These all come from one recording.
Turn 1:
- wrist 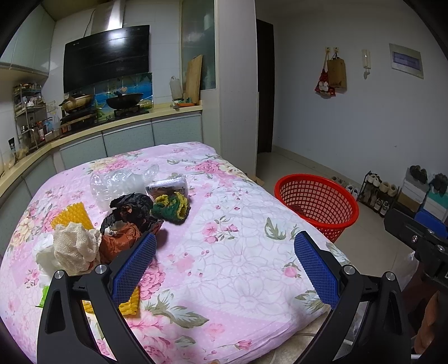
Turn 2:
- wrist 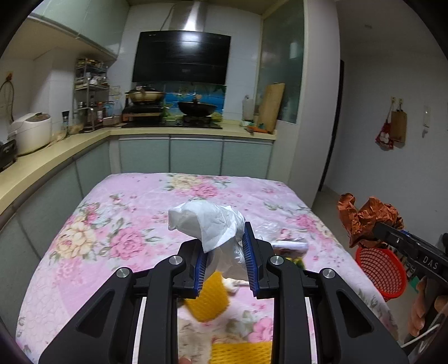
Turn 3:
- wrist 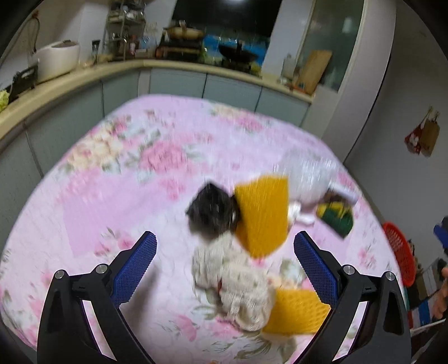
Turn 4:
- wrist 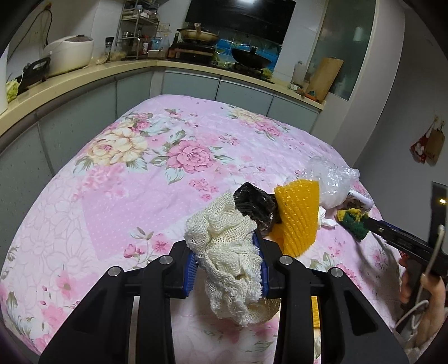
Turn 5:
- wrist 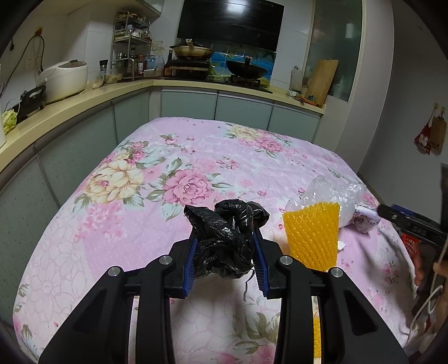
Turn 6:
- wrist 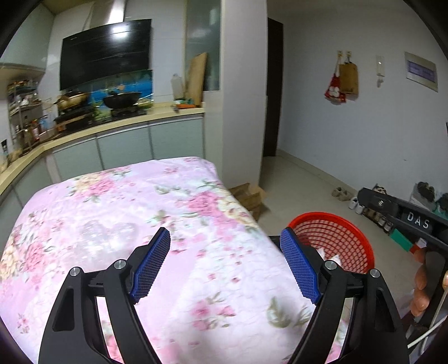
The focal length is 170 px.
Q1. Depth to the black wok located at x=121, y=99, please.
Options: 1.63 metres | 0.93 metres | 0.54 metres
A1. 0.93 metres

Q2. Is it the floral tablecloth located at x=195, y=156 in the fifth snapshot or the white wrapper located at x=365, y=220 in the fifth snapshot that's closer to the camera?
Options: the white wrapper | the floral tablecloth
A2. the white wrapper

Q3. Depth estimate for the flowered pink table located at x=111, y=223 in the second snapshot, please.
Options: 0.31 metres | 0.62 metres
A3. 0.31 metres

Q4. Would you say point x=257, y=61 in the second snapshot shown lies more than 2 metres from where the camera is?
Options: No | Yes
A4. No

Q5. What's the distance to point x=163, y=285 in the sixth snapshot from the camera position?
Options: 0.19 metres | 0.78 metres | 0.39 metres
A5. 0.19 metres

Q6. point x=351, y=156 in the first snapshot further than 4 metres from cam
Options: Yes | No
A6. No

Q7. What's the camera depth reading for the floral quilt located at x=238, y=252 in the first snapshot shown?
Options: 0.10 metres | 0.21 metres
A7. 0.21 metres

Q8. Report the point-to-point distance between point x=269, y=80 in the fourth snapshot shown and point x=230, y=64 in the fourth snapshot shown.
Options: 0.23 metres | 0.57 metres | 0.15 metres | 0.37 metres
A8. 0.37 metres

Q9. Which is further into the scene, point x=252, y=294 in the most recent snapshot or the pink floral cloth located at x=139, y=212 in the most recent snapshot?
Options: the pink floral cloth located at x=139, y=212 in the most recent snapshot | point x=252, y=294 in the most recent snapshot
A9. the pink floral cloth located at x=139, y=212 in the most recent snapshot

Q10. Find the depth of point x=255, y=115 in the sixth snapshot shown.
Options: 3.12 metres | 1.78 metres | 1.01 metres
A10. 1.01 metres

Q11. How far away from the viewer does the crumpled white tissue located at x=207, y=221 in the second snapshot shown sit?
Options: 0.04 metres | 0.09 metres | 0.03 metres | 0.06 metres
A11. 0.09 metres

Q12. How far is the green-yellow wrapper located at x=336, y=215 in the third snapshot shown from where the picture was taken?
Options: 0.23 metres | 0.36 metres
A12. 0.23 metres

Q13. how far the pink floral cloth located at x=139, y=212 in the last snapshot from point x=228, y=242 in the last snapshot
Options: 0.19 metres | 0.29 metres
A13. 0.19 metres

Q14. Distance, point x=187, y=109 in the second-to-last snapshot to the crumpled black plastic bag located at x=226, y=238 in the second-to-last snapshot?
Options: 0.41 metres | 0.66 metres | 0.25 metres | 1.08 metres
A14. 1.08 metres

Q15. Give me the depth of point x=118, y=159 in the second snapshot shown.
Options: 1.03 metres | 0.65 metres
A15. 1.03 metres

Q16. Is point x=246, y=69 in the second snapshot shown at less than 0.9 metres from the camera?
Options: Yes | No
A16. No

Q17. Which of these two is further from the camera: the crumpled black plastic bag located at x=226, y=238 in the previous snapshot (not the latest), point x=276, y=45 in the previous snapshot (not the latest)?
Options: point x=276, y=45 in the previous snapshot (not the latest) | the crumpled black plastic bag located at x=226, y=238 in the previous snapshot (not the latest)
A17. point x=276, y=45 in the previous snapshot (not the latest)

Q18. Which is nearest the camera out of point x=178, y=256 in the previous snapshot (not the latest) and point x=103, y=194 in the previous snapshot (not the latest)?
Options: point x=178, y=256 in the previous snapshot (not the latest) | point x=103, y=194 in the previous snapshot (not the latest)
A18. point x=178, y=256 in the previous snapshot (not the latest)

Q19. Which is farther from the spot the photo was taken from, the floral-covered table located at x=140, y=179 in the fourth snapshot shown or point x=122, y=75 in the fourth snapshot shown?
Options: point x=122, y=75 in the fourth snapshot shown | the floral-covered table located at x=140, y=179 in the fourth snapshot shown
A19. point x=122, y=75 in the fourth snapshot shown

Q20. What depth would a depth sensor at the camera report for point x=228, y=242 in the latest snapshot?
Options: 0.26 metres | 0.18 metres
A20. 0.26 metres

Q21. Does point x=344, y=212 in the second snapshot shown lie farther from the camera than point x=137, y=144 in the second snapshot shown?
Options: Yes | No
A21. No

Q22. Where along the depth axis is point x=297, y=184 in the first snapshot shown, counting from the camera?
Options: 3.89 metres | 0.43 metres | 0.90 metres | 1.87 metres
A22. 0.43 metres

